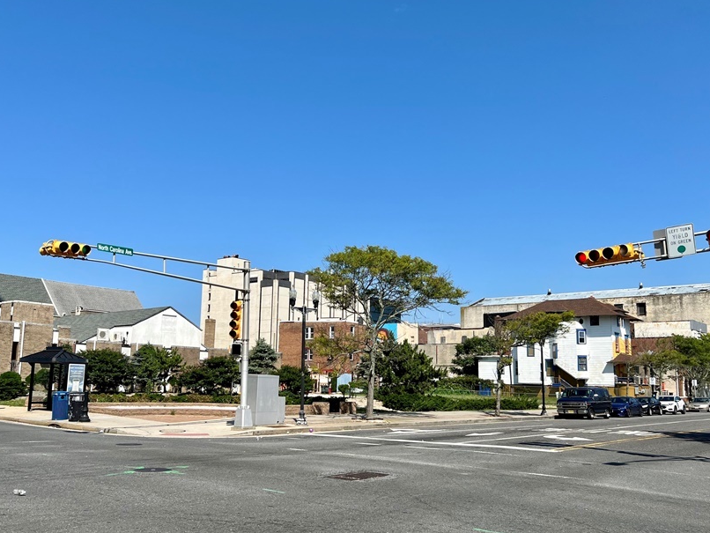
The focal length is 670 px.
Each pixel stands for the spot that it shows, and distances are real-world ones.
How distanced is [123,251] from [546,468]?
15.0 metres

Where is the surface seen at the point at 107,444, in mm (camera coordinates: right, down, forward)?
(-7162, 5161, 19314)

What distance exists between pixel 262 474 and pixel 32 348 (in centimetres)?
4931

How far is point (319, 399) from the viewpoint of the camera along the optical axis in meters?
44.3

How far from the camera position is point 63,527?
819 cm

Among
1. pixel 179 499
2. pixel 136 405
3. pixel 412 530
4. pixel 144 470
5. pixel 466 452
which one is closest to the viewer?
pixel 412 530

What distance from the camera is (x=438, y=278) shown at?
118 ft

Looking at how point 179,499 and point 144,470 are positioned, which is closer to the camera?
point 179,499

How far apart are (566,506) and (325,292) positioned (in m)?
26.3

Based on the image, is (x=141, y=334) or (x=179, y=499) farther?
(x=141, y=334)

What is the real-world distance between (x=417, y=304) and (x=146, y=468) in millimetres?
24239

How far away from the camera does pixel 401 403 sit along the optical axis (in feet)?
143

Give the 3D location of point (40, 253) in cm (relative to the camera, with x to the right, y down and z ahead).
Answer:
(-972, -40, 2062)

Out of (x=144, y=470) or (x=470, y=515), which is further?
(x=144, y=470)

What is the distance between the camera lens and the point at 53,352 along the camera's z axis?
111 ft

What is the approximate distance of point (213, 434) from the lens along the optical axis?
80.1 ft

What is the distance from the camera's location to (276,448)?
63.8 ft

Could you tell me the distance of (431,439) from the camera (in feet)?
79.3

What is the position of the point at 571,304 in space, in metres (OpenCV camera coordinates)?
(25.70, 4.53, 80.41)

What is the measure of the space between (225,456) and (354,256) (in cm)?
1920

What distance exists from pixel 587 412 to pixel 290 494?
1430 inches

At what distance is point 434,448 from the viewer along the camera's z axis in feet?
66.5

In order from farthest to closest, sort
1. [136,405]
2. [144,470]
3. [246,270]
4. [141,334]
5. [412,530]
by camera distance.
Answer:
1. [141,334]
2. [136,405]
3. [246,270]
4. [144,470]
5. [412,530]
